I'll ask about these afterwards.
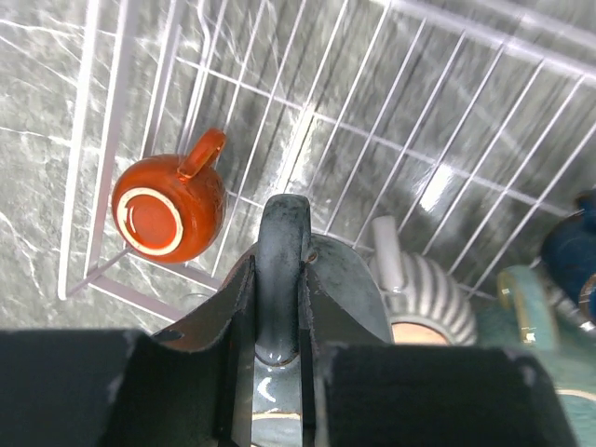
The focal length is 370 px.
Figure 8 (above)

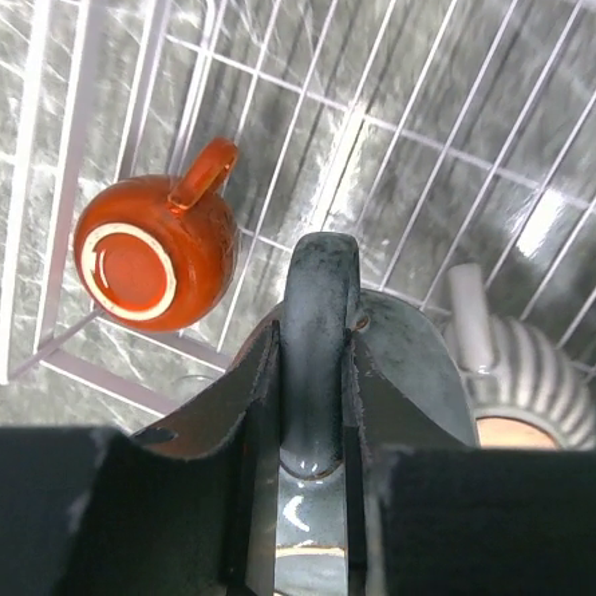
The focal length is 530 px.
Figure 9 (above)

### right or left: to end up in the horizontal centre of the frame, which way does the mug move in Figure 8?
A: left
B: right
B

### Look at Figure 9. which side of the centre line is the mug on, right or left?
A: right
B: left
B

